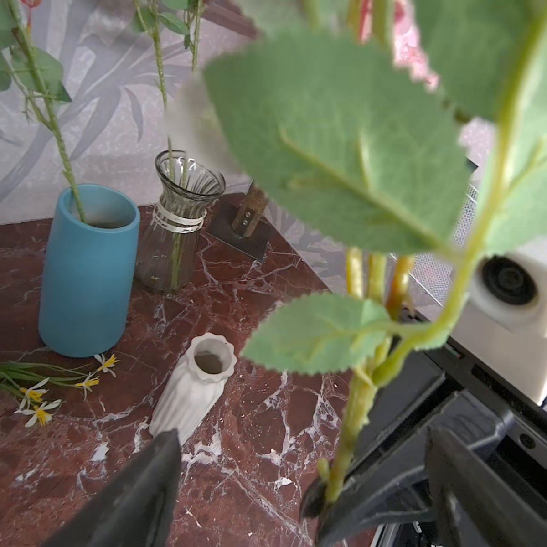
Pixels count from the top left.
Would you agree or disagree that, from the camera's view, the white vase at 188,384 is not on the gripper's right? agree
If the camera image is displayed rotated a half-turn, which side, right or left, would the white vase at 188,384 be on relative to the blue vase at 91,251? left
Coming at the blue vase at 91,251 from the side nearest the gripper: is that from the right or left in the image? right
